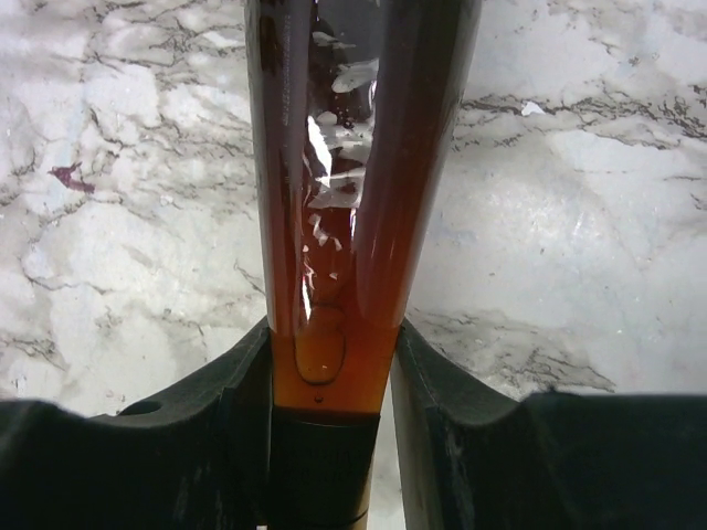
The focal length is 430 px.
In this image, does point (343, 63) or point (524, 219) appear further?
point (524, 219)

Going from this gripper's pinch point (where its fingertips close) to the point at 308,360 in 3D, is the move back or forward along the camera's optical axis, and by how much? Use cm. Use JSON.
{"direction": "back", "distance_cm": 3.5}

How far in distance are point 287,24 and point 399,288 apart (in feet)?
0.22

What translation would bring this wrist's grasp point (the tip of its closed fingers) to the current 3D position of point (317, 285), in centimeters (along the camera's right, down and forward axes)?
(-0.4, -1.5, -4.2)

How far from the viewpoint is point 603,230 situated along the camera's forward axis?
188 mm

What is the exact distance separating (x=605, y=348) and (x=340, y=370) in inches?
5.48

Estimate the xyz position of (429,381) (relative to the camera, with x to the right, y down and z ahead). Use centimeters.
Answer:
(1.5, 2.3, 8.7)

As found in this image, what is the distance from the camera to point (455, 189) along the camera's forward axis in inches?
7.75

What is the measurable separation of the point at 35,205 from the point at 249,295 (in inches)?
5.13

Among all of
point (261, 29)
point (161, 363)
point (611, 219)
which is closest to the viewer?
point (261, 29)

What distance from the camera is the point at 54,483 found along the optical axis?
0.04 meters

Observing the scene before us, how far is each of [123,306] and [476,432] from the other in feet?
0.76

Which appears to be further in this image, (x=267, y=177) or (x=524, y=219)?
(x=524, y=219)

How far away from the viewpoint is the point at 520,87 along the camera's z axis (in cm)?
18.9

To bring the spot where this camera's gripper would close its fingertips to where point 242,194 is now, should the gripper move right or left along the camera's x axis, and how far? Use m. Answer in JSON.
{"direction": "left", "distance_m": 0.051}

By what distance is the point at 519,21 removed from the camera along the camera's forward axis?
0.19 meters

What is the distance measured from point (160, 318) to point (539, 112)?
21.0cm

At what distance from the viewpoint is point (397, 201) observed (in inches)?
4.22

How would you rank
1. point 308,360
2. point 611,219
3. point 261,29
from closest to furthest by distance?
point 261,29 < point 308,360 < point 611,219

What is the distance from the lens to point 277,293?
0.11 metres

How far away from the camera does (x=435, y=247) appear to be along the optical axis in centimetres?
20.0

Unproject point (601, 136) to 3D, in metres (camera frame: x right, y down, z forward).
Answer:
(0.106, -0.057, 0.185)

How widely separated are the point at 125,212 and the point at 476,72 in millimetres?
186

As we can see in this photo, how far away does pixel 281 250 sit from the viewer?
0.11 metres

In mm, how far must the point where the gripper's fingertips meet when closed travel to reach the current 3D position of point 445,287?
71

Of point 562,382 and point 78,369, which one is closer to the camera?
point 562,382

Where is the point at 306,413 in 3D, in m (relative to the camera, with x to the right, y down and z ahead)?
(-0.014, 0.039, 0.117)
